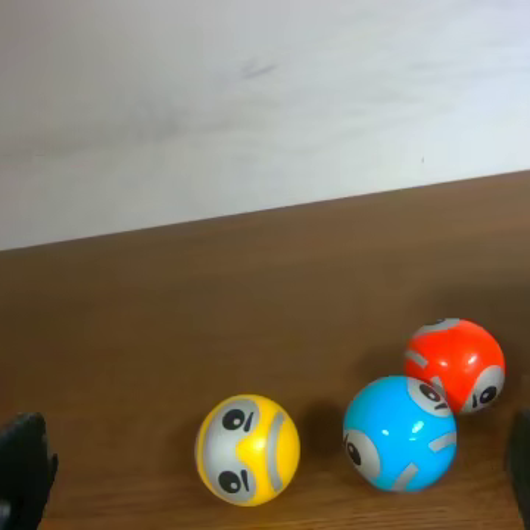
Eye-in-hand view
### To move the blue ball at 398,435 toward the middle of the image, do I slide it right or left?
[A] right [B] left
[B]

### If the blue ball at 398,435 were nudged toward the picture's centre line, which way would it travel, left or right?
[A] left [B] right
[A]

